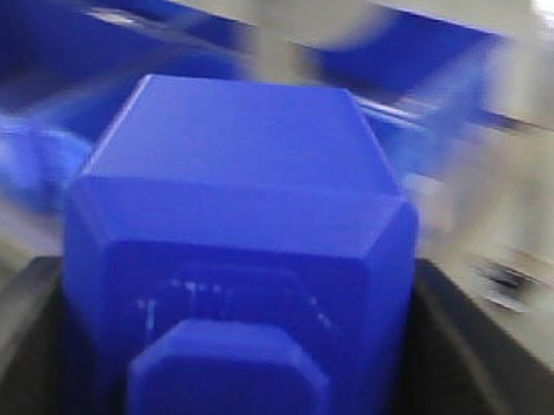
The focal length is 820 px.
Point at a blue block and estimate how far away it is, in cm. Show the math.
Pixel: (236, 241)
Endpoints: (64, 286), (404, 313)
Size in pixels = sqrt((404 - 64)^2 + (313 - 286)^2) = 341 px
Real size ≈ 4.4 cm
Distance from the camera = focal length * real size / size in pixels = 820 * 4.4 / 341 = 10.6 cm
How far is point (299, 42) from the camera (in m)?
0.667
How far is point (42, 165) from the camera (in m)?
1.181
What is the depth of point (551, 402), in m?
0.081
